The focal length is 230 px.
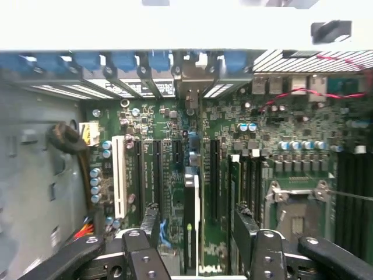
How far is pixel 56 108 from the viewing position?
0.197 meters

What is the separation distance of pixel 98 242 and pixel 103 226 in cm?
17.1

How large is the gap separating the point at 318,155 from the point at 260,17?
0.209 metres

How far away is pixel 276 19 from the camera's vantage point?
9.6 centimetres

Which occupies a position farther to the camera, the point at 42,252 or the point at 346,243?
the point at 346,243

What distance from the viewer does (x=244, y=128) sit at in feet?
0.795

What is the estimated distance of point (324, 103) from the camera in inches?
9.87

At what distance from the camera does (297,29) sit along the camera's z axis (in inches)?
3.80

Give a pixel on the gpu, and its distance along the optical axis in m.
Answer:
(190, 222), 0.183 m

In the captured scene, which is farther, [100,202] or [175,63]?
[100,202]

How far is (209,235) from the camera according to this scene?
0.258 metres

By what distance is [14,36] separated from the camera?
94mm

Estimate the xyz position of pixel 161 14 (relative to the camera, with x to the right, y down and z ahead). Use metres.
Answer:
(-0.010, -0.053, 0.094)

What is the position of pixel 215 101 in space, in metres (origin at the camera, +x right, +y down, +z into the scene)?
(0.032, -0.045, 0.247)

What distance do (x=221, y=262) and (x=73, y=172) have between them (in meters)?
0.191

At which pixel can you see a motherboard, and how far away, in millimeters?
(303, 176), 256 millimeters

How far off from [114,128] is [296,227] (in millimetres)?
233

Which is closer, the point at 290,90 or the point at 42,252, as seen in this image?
the point at 42,252

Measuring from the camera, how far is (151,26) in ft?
0.309
